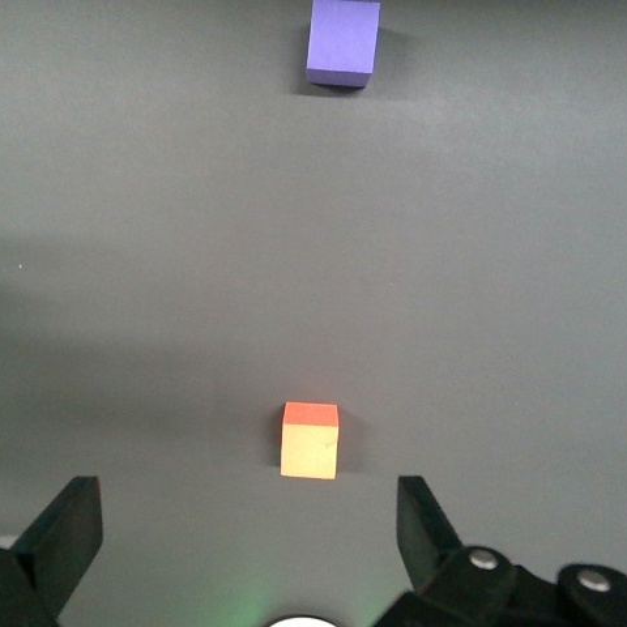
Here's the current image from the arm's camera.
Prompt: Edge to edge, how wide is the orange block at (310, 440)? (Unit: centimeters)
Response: ~6.4 cm

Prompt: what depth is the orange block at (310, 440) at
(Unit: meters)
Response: ~0.564 m

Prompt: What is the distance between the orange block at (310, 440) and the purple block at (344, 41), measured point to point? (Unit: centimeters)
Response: ~40.5 cm

